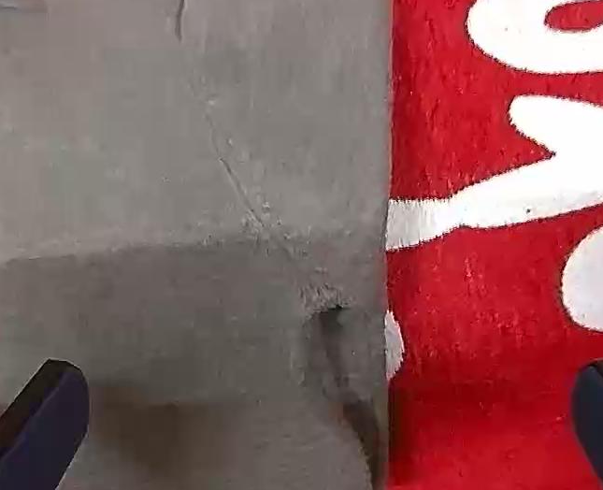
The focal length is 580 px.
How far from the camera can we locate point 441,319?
0.269 m

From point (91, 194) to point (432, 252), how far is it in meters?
0.163

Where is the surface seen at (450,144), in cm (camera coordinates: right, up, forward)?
(7.3, 4.9, 27.4)

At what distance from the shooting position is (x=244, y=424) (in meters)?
0.244

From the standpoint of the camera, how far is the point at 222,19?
10.20 inches

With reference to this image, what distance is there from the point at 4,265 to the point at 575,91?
30.1 centimetres

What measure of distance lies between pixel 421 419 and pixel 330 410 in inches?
2.28

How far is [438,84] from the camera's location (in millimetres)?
278

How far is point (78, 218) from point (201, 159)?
2.58 inches

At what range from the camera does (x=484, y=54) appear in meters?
0.275

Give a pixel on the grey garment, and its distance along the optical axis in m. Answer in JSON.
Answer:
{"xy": [176, 220], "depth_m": 0.249}

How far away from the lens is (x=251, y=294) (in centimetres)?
24.2

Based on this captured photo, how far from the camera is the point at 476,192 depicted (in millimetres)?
270

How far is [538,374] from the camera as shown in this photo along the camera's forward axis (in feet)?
0.854

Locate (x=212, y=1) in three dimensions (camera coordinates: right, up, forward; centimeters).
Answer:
(-4.5, 11.8, 26.2)
